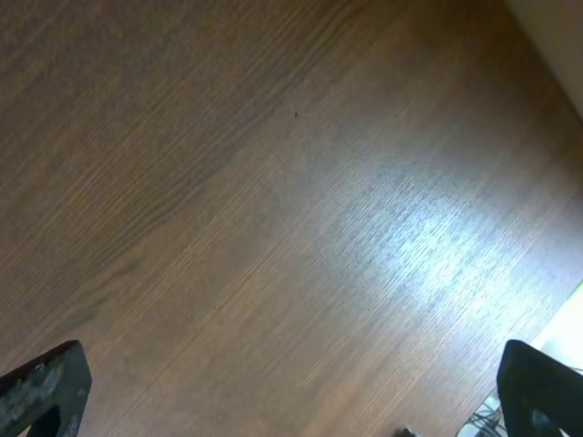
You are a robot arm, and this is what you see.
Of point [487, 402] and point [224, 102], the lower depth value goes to point [224, 102].
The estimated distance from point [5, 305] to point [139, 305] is 0.091 m.
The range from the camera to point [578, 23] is 0.313 m.
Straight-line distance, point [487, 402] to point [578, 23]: 0.391 m.
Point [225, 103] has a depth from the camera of 0.301 m.
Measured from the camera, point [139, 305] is 0.312 m away.
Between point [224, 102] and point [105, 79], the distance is 0.083 m.
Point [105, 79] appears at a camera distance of 0.276 m.
